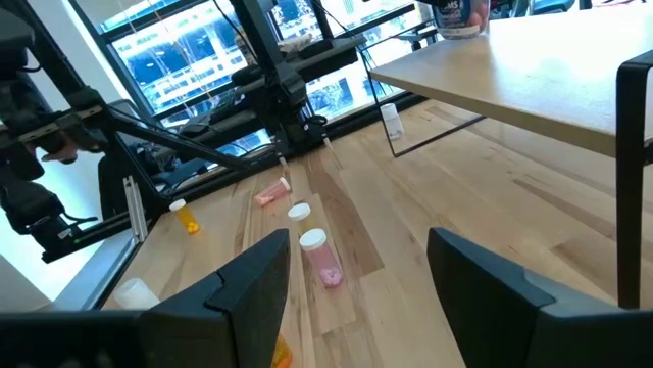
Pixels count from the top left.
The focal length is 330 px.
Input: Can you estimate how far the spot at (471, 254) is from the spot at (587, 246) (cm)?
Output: ~26.5 centimetres
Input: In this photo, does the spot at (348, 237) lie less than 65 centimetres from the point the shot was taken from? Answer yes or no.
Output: Yes
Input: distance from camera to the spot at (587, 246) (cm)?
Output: ~27.6 centimetres
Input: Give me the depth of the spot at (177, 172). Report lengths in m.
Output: ~0.814 metres
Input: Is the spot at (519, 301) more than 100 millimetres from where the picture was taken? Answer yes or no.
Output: No
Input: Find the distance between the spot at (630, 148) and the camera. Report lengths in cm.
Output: ~13.8 centimetres
